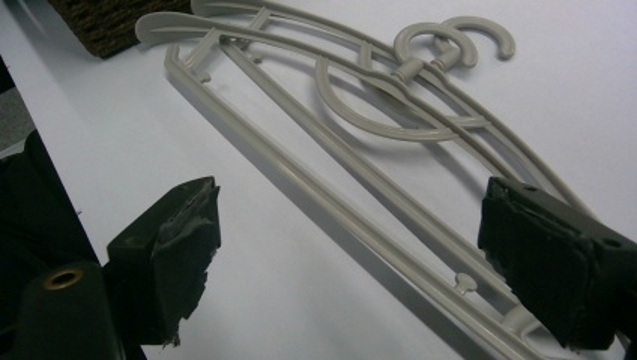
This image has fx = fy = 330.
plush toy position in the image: not in this picture
the surface at (505, 264) distance to camera (centimeters): 8.2
estimated depth of the surface at (613, 161) (centimeters): 20.8
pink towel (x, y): not found
